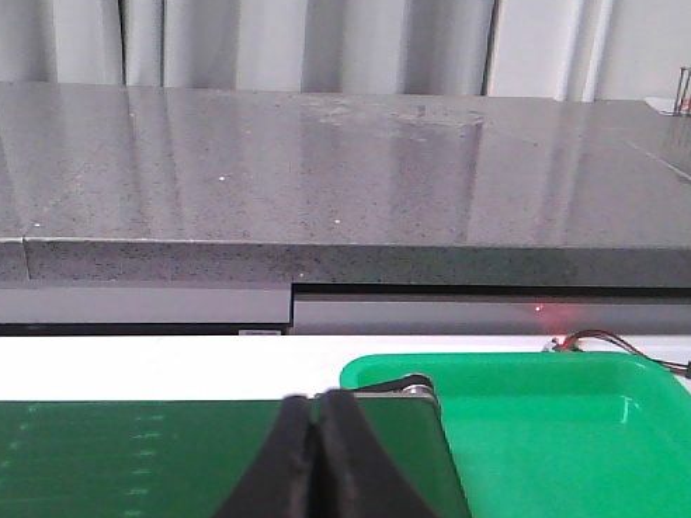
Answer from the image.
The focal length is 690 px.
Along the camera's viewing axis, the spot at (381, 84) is 115.4 cm out.
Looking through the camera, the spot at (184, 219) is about 61.5 cm away.
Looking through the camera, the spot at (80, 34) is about 107.4 cm away.
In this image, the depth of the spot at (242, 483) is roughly 8.3 cm.
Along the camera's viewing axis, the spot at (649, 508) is 45.8 cm out.
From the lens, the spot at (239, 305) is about 61.4 cm away.
